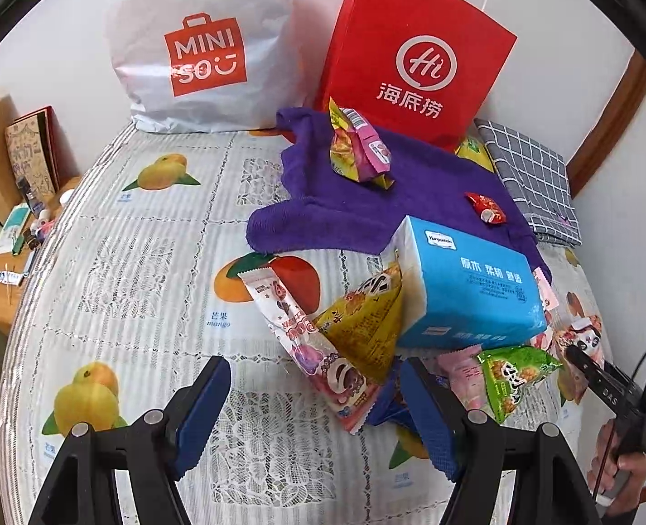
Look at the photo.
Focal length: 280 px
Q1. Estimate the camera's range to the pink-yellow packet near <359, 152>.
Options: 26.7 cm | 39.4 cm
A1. 26.7 cm

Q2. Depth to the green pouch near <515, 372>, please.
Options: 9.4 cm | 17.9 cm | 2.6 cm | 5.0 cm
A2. 17.9 cm

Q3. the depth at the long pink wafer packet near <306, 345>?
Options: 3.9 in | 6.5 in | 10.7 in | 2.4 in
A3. 6.5 in

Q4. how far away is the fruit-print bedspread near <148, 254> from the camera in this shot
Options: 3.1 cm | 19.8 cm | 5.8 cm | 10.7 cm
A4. 19.8 cm

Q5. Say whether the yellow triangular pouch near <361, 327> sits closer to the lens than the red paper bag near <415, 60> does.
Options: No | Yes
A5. Yes

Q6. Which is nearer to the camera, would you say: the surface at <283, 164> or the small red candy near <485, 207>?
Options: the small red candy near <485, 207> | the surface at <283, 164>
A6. the surface at <283, 164>

